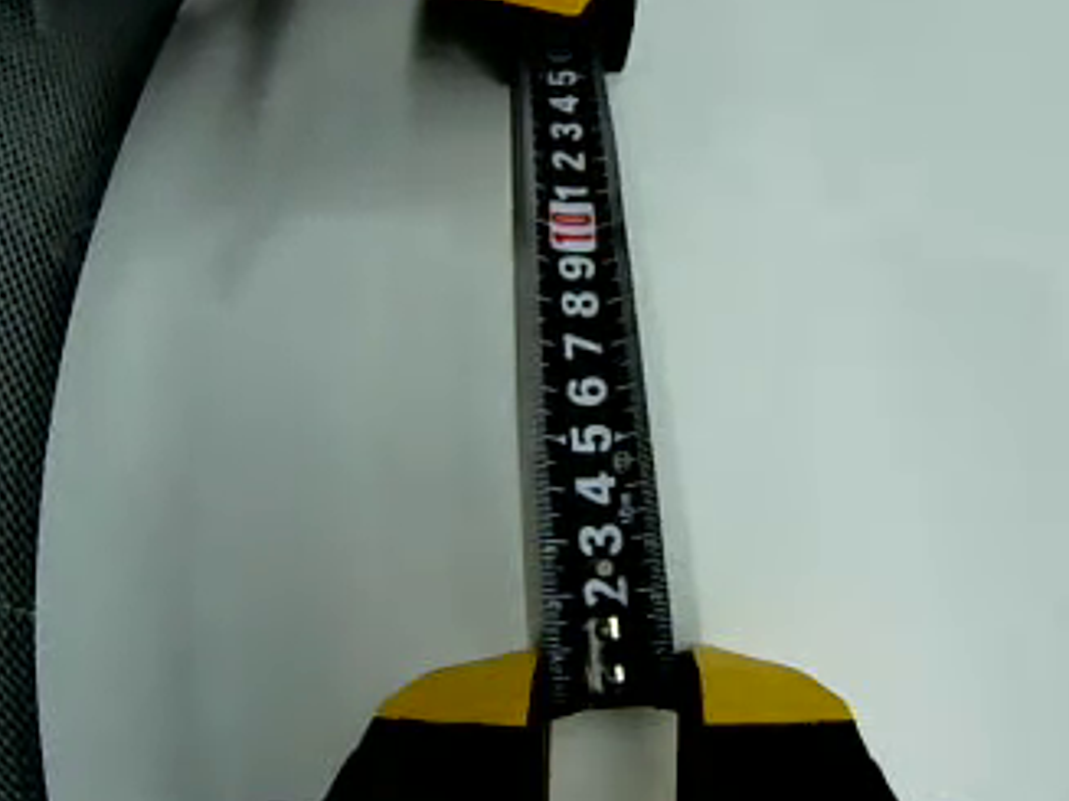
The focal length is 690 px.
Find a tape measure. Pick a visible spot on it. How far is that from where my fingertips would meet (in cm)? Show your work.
Where the fingertips would meet: pixel (635, 622), depth ≈ 12.5 cm
Tape measure: pixel (603, 613), depth ≈ 10.9 cm
Forward = object depth - fingertip depth = 10.9 - 12.5 = -1.6 cm
Right of the fingertips ≈ -0.6 cm
Down from the fingertips ≈ -1.0 cm
Straight-line distance = √(forward² + right² + down²) = √((-1.6)² + (-0.6)² + (-1.0)²) = 2.0 cm
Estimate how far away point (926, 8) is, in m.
0.20
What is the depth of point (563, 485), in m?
0.12
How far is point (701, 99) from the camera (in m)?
0.18
